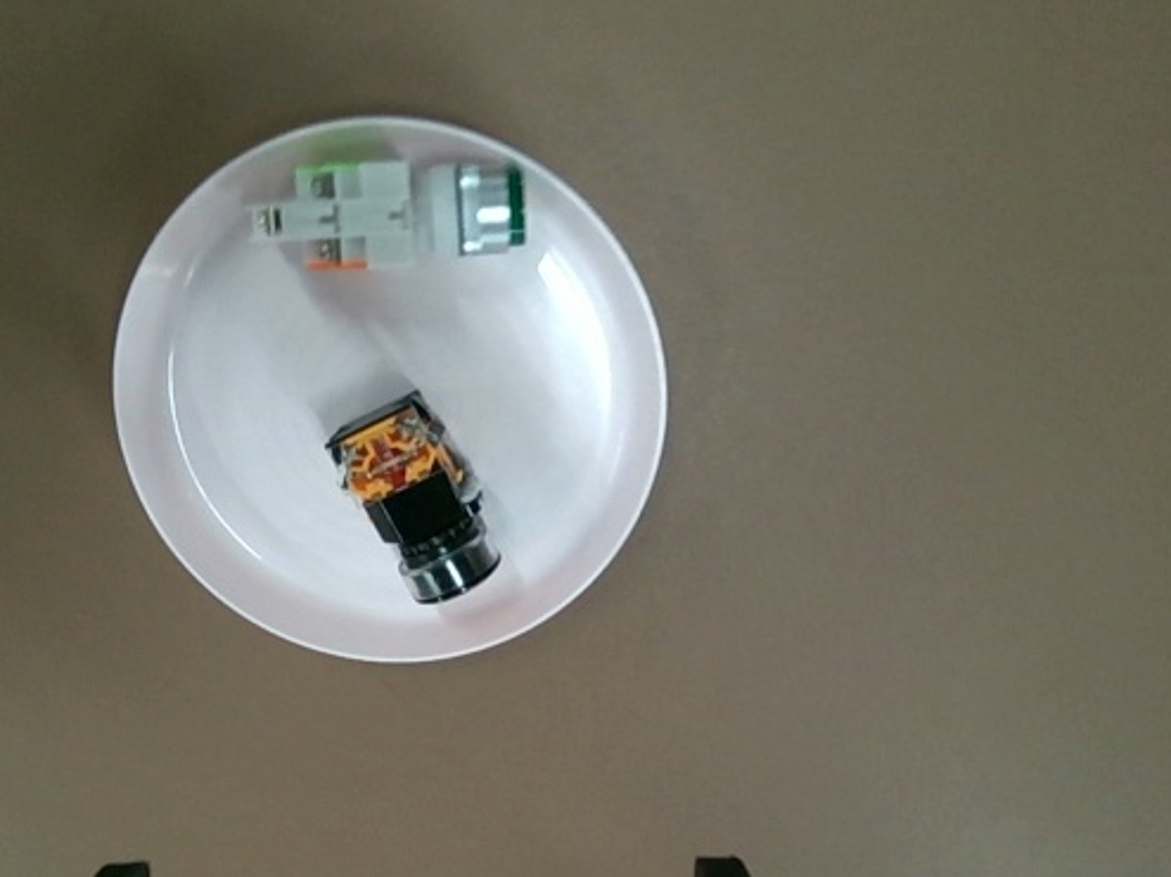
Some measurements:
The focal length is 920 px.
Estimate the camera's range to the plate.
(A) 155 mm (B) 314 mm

B

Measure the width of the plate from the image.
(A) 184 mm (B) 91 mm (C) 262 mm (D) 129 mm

A

